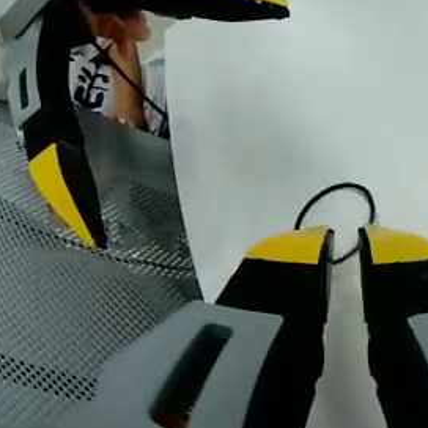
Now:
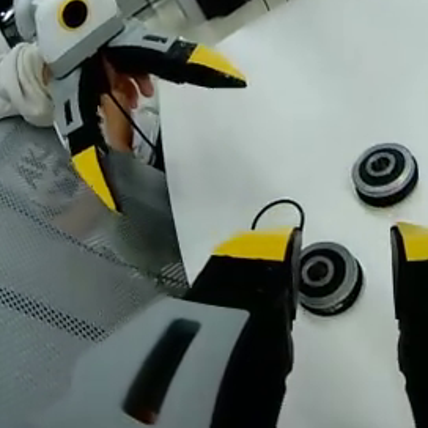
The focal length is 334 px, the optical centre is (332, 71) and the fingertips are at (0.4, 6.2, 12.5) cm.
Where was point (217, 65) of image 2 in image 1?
out of view
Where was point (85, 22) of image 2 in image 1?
out of view
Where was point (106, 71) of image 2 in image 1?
[83, 15]
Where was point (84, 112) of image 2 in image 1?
[44, 85]
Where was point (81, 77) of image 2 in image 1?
[41, 32]
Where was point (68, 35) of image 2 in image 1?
out of view
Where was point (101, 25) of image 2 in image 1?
out of view
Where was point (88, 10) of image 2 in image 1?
out of view
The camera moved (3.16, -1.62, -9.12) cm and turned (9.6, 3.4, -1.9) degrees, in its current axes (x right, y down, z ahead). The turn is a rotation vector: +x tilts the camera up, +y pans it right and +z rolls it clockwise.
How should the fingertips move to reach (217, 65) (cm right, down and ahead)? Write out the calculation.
In image 1: out of view, so can't triangulate
Estimated depth: about 22.8 cm
Right of the camera: about -8.2 cm
Down from the camera: about -0.4 cm
Offset = (right, down, depth) - fingertips = (-8.2, -0.4, 22.8) - (0.4, 6.2, 12.5) = (-8.6, -6.6, 10.3) cm
If I closed now, would that point be between the fingertips? no
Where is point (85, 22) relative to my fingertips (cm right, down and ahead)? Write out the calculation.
In image 1: out of view, so can't triangulate
Estimated depth: about 20.3 cm
Right of the camera: about -18.9 cm
Down from the camera: about -3.7 cm
Offset = (right, down, depth) - fingertips = (-18.9, -3.7, 20.3) - (0.4, 6.2, 12.5) = (-19.3, -9.9, 7.8) cm
If I closed now, would that point be between the fingertips? no
